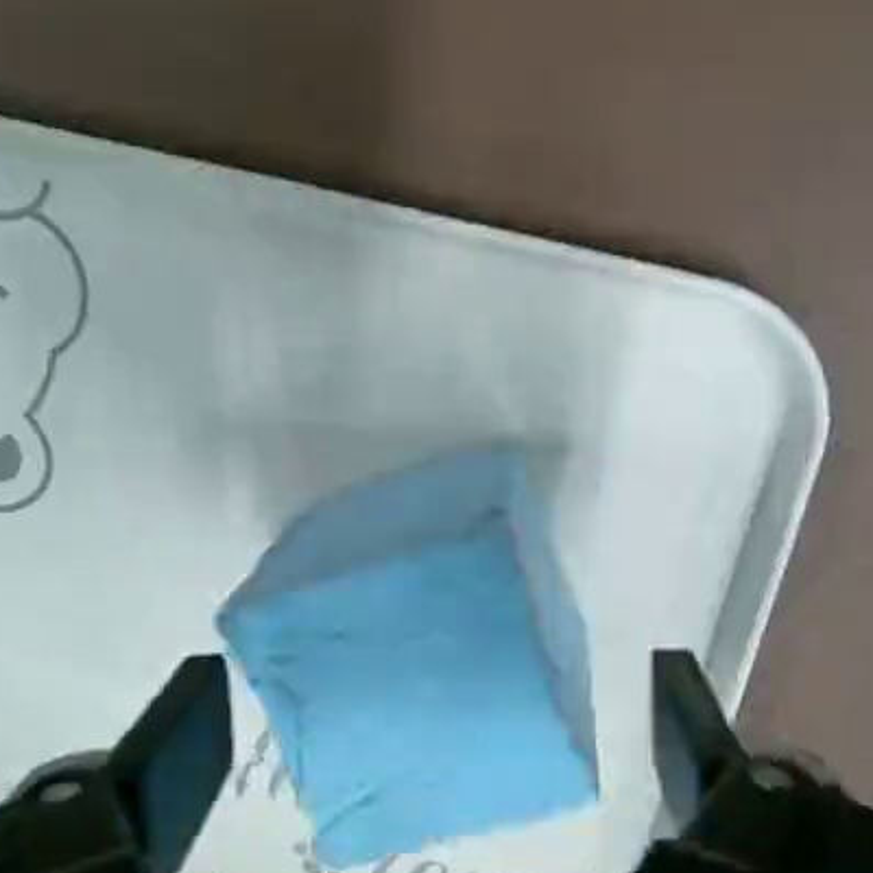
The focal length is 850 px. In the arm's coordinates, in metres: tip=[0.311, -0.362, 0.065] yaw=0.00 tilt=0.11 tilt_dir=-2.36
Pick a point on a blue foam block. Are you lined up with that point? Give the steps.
Blue foam block: pixel (413, 647)
Going straight down, the gripper lands at: (447, 681)
Error right in the image: about -0.005 m
Error up in the image: about 0.010 m
Image right, in the arm's axes = (cos(yaw), sin(yaw)) = (cos(0.00), sin(0.00)) = (1.000, 0.000)
Image up, in the arm's axes = (-sin(yaw), cos(yaw)) = (0.000, 1.000)
Move = error right * image right + error up * image up = -0.005 * (1.000, 0.000) + 0.010 * (0.000, 1.000) = (-0.005, 0.010) m
New position = tip + move = (0.311, -0.362) + (-0.005, 0.010) = (0.306, -0.352) m
Distance to move = sqrt((-0.005)^2 + 0.010^2) = 0.011 m
Lined up (within 0.02 m)? 0.011 < 0.02, so yes
